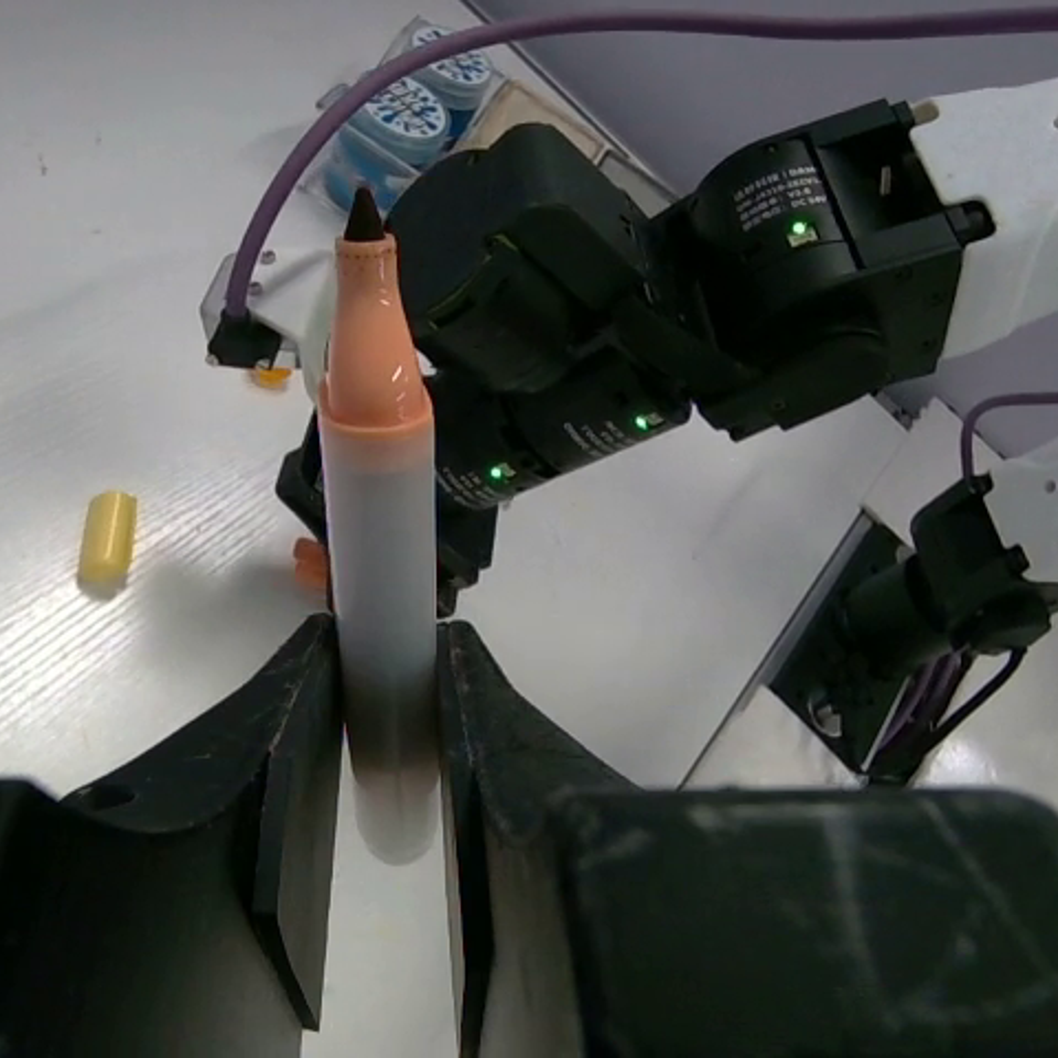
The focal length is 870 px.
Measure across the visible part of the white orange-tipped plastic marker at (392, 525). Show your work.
True span ≈ 1.4 cm
Opposite edges: (327, 531), (434, 522)
Span in the image = √((434 - 327)² + (531 - 522)²) = 107 px
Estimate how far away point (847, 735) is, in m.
0.527
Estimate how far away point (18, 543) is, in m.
0.390
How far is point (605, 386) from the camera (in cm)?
28.3
